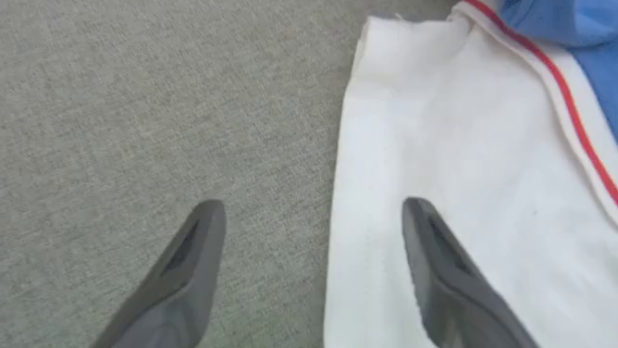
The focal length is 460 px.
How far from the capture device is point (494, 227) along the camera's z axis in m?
0.148

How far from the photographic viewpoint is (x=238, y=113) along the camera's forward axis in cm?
16.4

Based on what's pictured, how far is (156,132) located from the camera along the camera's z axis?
0.158 meters

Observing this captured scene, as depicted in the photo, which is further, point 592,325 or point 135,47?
point 135,47

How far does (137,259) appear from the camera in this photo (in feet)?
0.449

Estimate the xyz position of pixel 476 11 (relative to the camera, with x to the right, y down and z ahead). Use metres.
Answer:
(0.069, -0.067, 0.187)

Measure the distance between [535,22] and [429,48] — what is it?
0.038 meters

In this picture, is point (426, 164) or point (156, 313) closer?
point (156, 313)

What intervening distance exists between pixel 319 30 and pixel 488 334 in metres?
0.144

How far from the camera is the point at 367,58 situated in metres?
0.175

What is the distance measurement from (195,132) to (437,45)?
0.327 feet

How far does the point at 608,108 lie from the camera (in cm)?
16.8

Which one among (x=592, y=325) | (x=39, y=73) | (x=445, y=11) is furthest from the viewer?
(x=445, y=11)

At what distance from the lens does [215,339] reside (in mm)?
129

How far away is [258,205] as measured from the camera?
14.8 centimetres

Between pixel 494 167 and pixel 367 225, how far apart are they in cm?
5.0

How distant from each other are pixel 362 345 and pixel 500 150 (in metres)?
0.083

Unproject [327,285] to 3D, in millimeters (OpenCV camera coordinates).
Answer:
(6, 34, 137)

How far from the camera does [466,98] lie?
0.168m

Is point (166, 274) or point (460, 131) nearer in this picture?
point (166, 274)

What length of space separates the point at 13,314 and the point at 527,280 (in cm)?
15.6

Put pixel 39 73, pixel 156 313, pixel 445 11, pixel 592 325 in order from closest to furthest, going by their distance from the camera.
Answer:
pixel 156 313
pixel 592 325
pixel 39 73
pixel 445 11

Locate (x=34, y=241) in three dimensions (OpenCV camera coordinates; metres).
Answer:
(-0.086, 0.021, 0.137)
